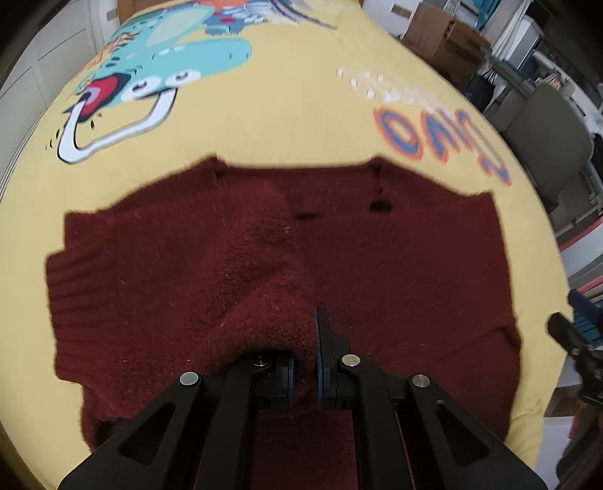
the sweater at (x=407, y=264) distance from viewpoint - 166 millimetres.
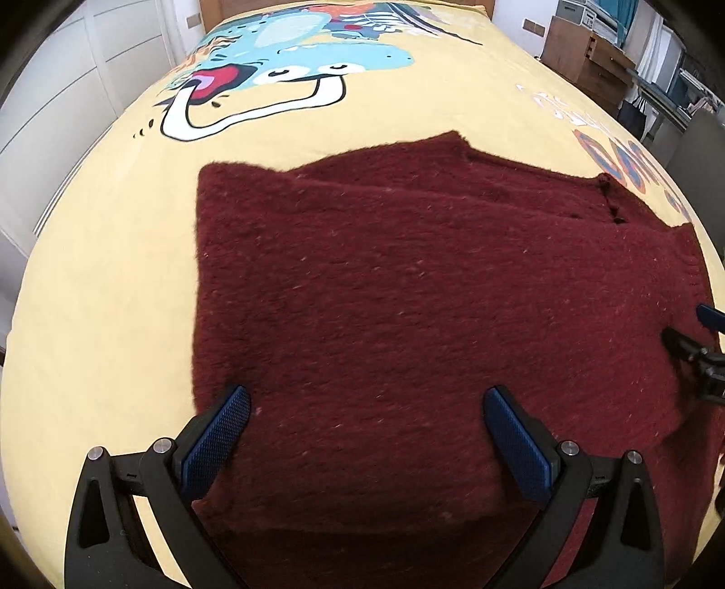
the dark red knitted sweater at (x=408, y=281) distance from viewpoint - 113 millimetres.
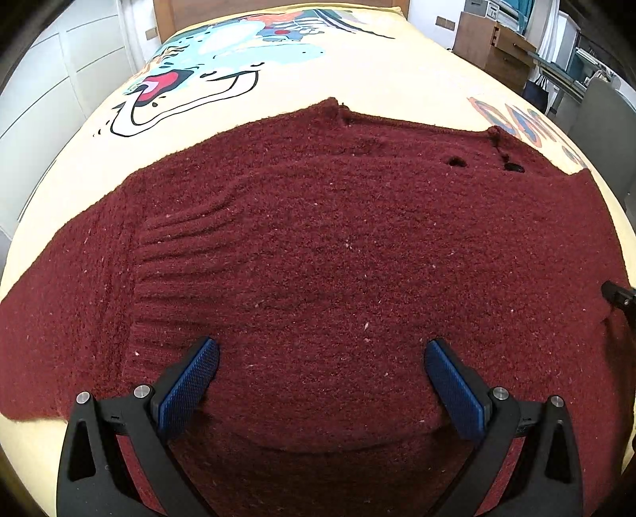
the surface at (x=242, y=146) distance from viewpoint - 140 millimetres.
